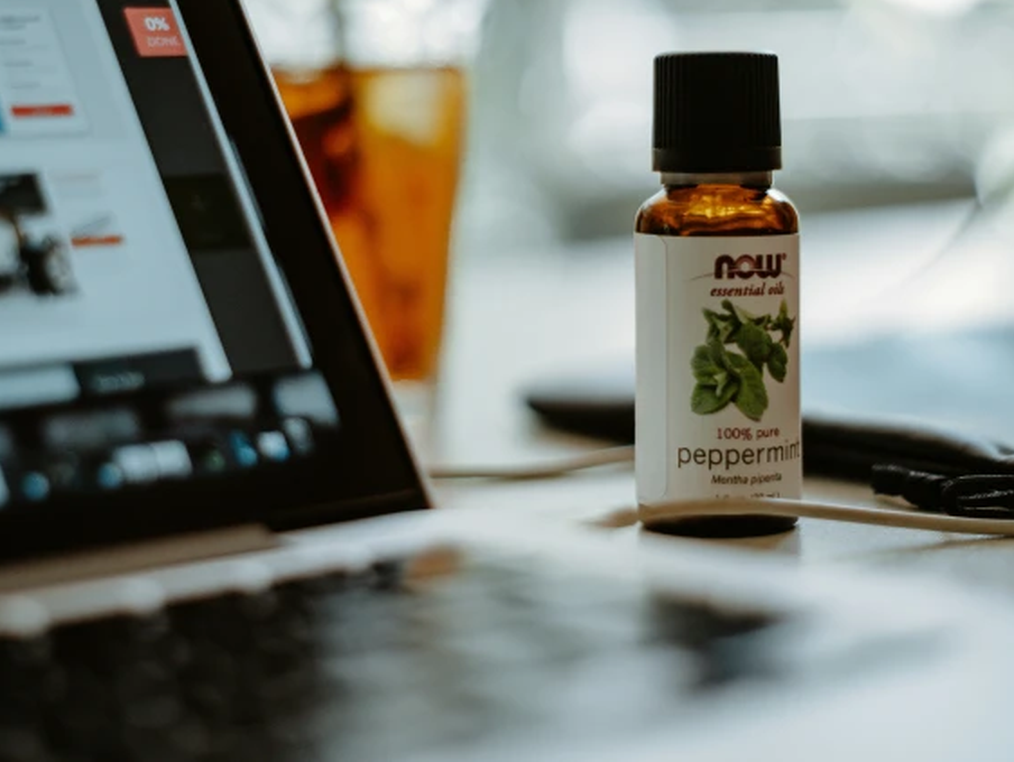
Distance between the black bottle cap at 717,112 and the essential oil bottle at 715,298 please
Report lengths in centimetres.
~3.6 centimetres.

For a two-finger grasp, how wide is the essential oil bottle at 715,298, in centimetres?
~3.1 centimetres.

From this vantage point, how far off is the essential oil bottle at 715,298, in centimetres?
~47.2 centimetres.

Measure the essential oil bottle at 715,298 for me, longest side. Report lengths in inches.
~3.7 inches.

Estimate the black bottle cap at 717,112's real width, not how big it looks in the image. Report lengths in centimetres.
~2.4 centimetres.

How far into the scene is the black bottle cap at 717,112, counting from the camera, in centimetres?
~47.5 centimetres.

